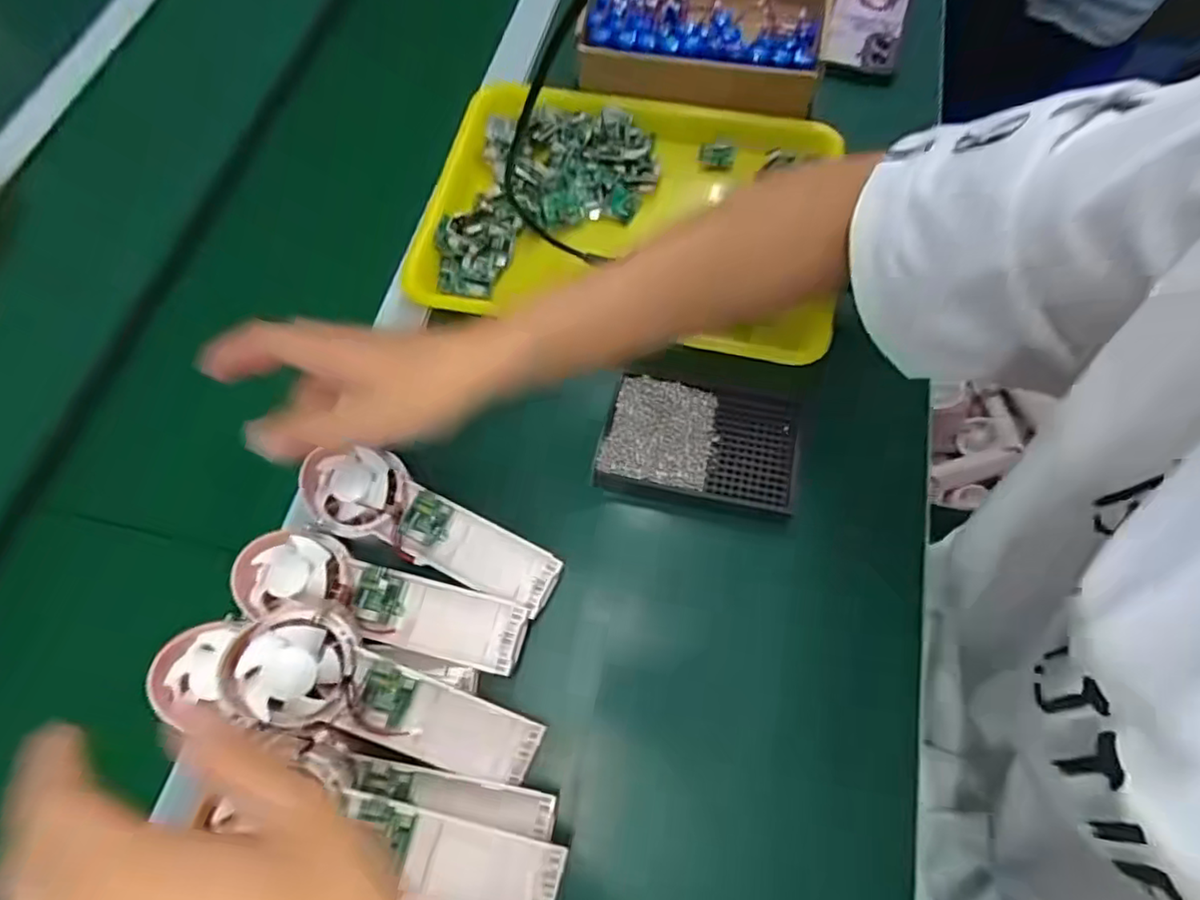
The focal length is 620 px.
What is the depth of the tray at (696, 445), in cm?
44.5
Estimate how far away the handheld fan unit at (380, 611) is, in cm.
38.3
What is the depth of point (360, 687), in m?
0.335
